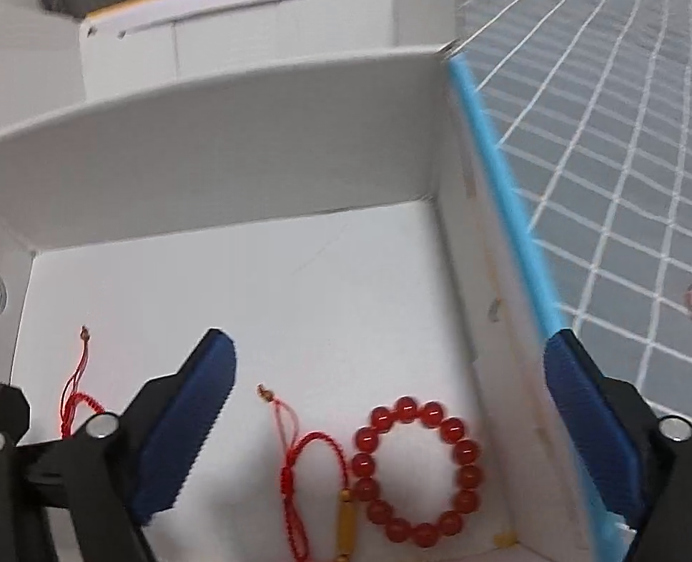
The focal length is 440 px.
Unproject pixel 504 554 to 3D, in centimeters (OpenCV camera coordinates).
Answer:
(7.3, 14.0, 17.9)

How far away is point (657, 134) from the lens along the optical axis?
31.7 cm

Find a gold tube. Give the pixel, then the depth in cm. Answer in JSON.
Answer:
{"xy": [346, 524], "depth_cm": 20.2}

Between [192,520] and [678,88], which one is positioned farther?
[678,88]

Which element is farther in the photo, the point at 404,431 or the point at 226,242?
the point at 226,242

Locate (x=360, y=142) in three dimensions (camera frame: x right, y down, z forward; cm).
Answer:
(0.7, -7.6, 23.5)

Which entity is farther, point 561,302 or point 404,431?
point 561,302

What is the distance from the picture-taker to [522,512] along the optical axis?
0.176 metres

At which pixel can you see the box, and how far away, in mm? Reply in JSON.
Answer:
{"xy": [212, 170], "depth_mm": 244}

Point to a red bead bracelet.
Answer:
[405,410]

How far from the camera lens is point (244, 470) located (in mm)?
222

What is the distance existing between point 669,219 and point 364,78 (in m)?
0.254

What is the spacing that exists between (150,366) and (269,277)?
9.6 centimetres

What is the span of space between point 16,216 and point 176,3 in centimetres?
26.0

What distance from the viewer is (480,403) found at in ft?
0.739

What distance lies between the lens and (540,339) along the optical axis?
129mm

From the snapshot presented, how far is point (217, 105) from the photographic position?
0.203m

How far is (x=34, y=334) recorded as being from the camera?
268mm

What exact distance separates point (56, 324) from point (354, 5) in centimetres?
38.2

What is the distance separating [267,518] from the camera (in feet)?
0.685
